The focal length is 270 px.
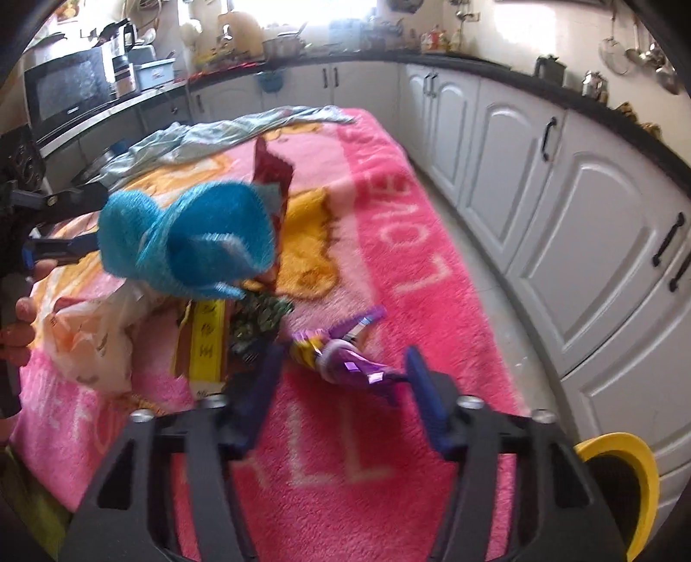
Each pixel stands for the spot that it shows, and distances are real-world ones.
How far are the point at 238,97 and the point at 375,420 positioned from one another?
1.68 meters

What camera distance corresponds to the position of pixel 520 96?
0.48 m

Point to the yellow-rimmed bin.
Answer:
(622, 484)

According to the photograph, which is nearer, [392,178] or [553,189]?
[392,178]

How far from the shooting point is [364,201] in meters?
0.25

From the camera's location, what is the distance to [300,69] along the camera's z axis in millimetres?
1129

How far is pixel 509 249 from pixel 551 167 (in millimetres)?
328

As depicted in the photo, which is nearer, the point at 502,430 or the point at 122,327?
the point at 502,430

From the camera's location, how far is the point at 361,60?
113.5 cm

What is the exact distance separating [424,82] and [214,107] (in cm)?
118.6

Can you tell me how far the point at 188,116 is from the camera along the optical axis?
112.5 centimetres

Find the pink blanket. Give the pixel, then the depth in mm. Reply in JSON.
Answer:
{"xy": [389, 268], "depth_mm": 196}

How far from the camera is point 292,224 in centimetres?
22.8

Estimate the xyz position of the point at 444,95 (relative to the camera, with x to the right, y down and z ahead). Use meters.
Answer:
(0.438, -0.817, 0.868)

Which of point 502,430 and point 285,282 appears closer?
point 502,430

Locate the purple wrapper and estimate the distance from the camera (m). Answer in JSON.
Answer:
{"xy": [341, 355], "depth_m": 0.113}

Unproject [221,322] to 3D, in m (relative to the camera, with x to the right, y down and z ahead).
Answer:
(-0.065, 0.020, 0.131)

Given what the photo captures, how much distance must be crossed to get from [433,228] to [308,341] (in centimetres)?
15.5

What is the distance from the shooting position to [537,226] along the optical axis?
0.59 metres

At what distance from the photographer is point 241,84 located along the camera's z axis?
1119 mm
